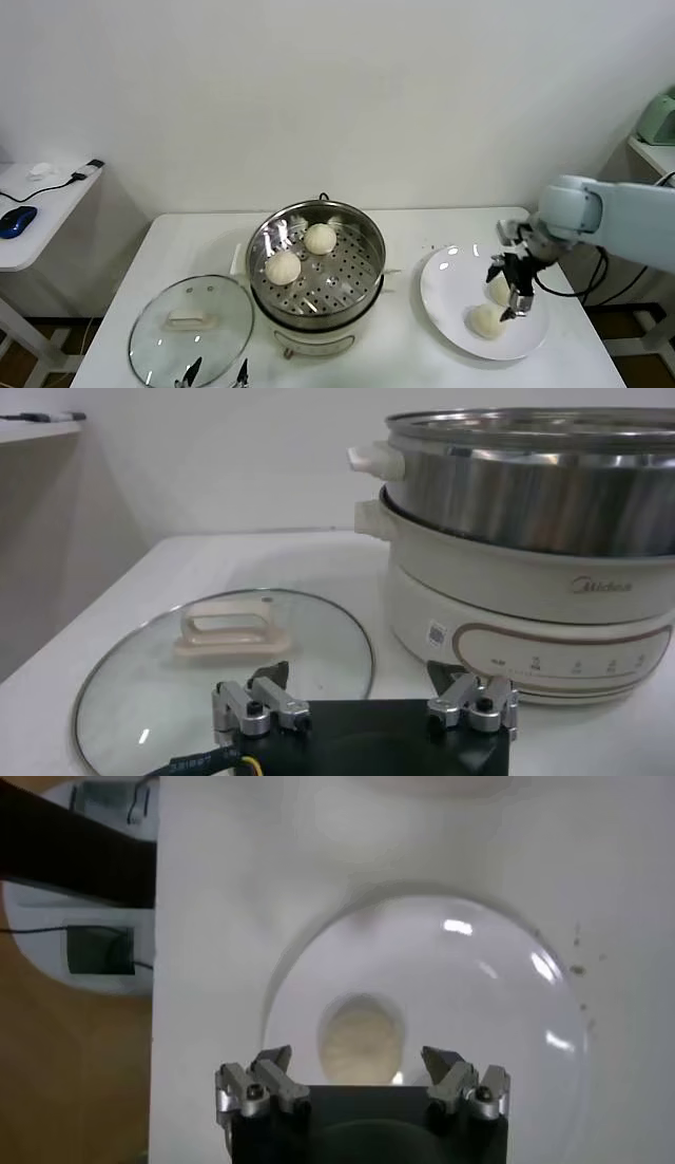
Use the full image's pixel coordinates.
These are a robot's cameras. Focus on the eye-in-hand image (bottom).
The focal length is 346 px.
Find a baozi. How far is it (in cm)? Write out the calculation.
Position in the image: (362, 1036)
Endpoints: (321, 1046), (401, 1046)
Apparent size = 401 - 321 = 80 px
Actual size ≈ 8.1 cm
Depth = focal length * actual size / apparent size = 346 * 8.1 / 80 = 35.0 cm
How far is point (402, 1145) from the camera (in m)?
0.12
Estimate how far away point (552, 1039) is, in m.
0.35
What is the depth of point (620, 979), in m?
0.36
